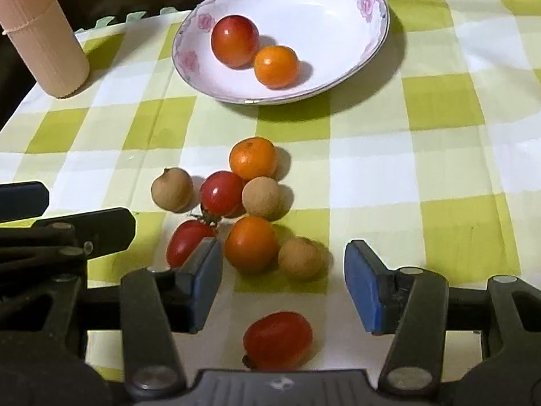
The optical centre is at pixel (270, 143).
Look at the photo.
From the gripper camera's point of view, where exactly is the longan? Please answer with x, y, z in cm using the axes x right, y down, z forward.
(1.2, 6.0, 23.6)
